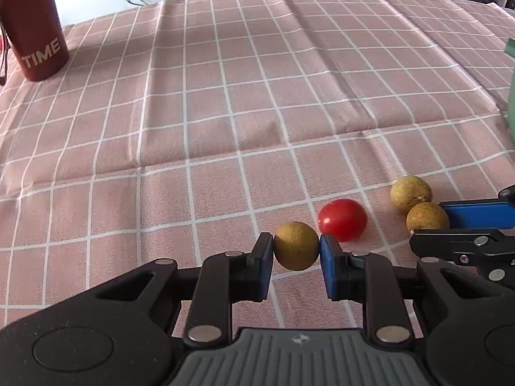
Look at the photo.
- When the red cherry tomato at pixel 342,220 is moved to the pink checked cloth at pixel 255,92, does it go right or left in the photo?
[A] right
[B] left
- [B]
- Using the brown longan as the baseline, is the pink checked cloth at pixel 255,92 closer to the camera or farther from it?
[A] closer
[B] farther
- [B]
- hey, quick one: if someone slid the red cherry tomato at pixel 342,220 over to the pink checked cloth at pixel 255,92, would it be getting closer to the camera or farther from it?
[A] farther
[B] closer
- [A]
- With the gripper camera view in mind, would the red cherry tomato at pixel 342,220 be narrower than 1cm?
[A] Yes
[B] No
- [B]
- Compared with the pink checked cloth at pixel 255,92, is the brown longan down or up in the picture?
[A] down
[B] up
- [A]
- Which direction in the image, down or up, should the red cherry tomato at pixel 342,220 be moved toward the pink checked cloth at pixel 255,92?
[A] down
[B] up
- [B]
